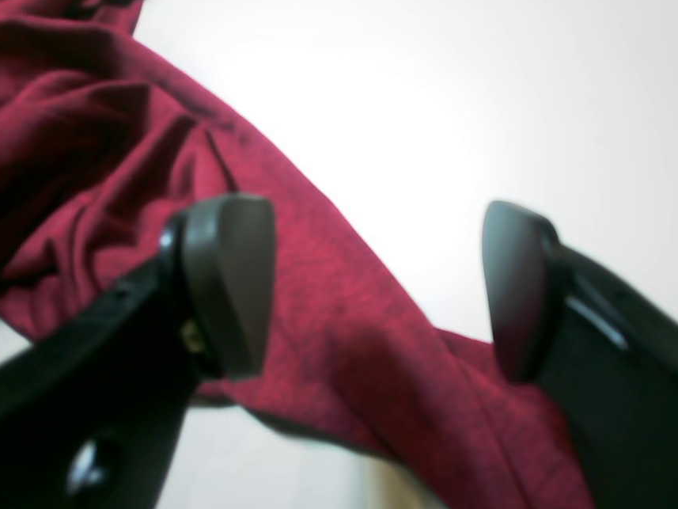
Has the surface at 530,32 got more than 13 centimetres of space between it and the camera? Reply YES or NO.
YES
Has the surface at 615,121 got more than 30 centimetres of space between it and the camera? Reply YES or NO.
NO
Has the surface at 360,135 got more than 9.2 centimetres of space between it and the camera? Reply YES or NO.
YES
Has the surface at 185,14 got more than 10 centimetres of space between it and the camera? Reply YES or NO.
YES
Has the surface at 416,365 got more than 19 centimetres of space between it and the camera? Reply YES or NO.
NO
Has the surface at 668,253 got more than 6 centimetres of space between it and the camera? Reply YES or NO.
YES
